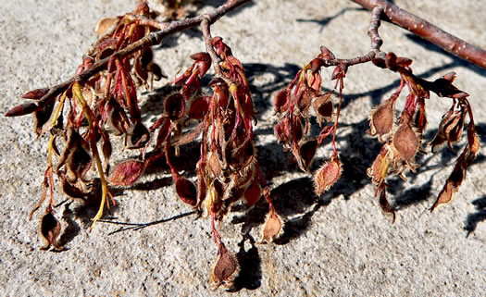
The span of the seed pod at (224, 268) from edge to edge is 0.6cm.
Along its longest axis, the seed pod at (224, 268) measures 1.1cm.
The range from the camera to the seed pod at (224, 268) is 18.2cm.
